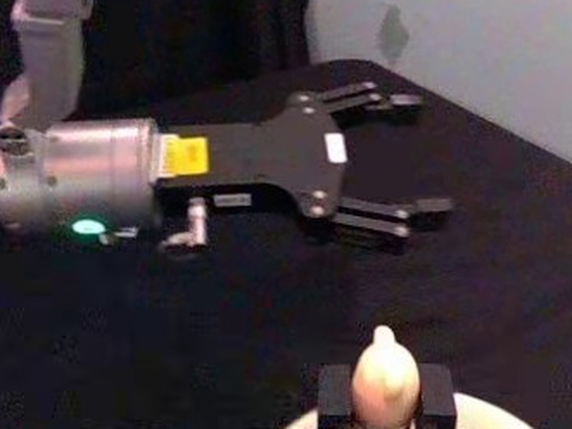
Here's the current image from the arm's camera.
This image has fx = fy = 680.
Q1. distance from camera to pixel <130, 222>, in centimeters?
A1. Close to 34.9 cm.

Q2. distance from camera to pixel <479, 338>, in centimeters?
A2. Close to 41.1 cm.

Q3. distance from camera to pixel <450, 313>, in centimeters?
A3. Close to 43.3 cm.

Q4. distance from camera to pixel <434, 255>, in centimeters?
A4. Close to 48.8 cm.

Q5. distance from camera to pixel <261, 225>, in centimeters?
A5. Close to 54.9 cm.

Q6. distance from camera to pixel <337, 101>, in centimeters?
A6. Close to 37.9 cm.

